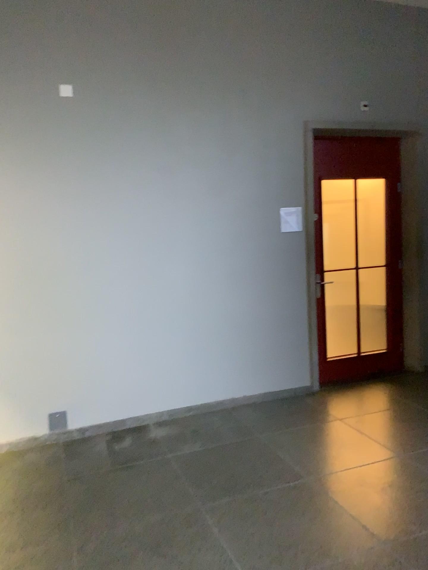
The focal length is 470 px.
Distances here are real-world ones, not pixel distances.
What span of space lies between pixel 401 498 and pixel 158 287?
2.26 m

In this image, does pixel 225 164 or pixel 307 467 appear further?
pixel 225 164

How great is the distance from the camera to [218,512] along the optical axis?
254 cm

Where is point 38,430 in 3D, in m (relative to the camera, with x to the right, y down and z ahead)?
(-1.33, 1.15, 3.58)

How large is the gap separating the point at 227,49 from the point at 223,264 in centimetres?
179

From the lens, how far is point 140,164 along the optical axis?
373cm

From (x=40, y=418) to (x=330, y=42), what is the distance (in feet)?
13.2

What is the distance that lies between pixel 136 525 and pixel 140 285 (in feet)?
6.00

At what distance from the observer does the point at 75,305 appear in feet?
11.9

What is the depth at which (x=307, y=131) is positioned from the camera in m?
4.22

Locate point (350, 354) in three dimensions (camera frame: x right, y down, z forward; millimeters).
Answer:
(1395, 768, 4801)

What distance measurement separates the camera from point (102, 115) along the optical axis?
360cm

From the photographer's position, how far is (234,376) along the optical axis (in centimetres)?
414

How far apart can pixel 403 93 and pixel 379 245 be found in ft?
4.81

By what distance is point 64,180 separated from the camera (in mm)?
3533

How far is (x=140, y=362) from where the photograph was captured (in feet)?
12.6

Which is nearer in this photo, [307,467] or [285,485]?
[285,485]

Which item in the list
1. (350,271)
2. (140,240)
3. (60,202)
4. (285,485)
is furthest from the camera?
(350,271)

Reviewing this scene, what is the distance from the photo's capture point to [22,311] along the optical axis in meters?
3.49

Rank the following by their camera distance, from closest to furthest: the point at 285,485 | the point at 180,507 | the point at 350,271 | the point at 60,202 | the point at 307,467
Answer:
1. the point at 180,507
2. the point at 285,485
3. the point at 307,467
4. the point at 60,202
5. the point at 350,271

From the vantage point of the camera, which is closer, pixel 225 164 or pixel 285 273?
pixel 225 164

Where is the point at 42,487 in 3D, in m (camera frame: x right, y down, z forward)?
(-1.04, 1.28, 2.88)

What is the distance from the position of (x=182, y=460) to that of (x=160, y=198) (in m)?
1.99
